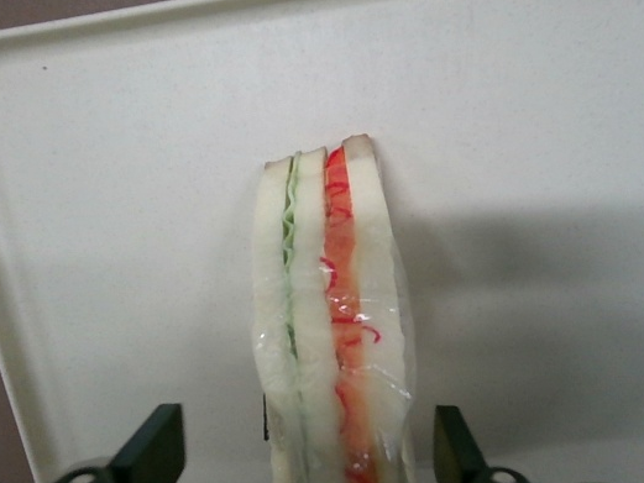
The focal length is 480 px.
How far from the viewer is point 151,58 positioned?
205mm

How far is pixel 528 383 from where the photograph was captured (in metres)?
0.20

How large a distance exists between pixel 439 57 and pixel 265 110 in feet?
0.24

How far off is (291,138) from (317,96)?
0.065 feet

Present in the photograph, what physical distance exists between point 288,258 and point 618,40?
0.480ft

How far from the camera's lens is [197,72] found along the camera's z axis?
20.3 cm

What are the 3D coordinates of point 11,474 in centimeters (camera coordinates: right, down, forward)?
(-17.0, 12.8, 26.6)

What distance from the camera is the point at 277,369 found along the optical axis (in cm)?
14.0

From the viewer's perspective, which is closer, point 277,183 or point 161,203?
point 277,183

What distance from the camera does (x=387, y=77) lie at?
0.19 metres

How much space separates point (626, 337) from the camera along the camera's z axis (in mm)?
193

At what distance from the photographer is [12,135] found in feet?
0.73

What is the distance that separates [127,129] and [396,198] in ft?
0.39

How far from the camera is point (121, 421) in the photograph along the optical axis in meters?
0.24

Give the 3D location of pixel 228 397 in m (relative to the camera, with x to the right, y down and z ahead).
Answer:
(-0.045, 0.075, 0.231)

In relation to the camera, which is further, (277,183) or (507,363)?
(507,363)

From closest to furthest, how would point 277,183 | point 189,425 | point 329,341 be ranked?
point 329,341, point 277,183, point 189,425
